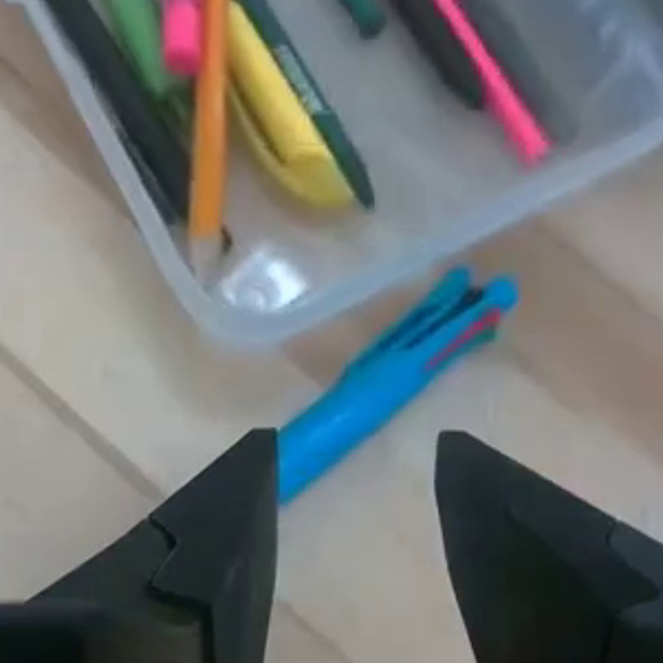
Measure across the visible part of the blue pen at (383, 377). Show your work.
Real span ≈ 1.6 cm
Endpoints: (360, 352), (406, 402)
Span in pixels = sqrt((406 - 360)^2 + (402 - 352)^2) = 68 px
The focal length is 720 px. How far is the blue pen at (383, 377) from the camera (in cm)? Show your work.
Depth = focal length * real span / span in pixels = 720 * 1.6 / 68 = 16.9 cm
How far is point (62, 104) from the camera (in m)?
0.191
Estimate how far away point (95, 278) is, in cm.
17.7
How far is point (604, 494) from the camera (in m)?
0.177
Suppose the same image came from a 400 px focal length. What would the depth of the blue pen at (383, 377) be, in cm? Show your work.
Depth = focal length * real span / span in pixels = 400 * 1.6 / 68 = 9.4 cm
